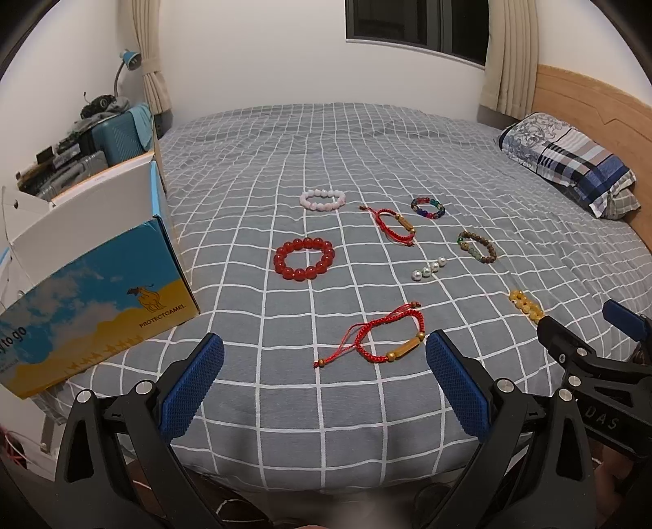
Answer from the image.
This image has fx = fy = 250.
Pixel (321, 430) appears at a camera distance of 15.8 cm.
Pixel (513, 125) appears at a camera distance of 78.3 cm.
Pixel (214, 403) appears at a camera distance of 16.7 cm.
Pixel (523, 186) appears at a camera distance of 54.3 cm.
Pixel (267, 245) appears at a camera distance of 32.0 cm.
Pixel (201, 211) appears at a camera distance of 38.9 cm.
